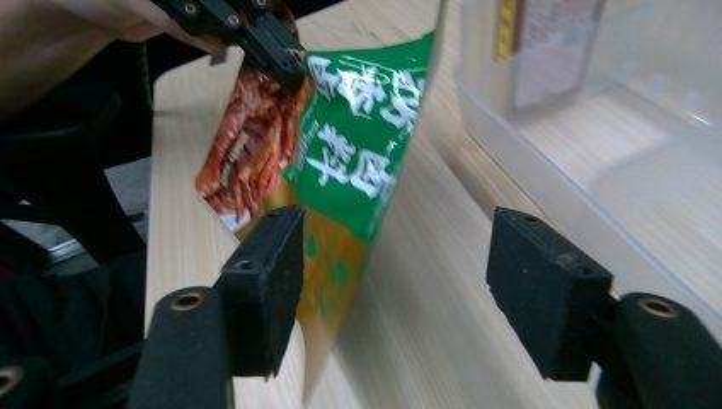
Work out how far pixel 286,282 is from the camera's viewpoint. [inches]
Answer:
3.2in
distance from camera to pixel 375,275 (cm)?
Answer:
22.7cm
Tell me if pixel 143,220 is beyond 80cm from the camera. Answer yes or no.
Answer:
yes
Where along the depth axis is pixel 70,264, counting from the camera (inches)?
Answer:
50.2in
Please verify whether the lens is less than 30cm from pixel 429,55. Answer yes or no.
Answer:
yes
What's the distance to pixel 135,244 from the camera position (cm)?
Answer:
50.0cm
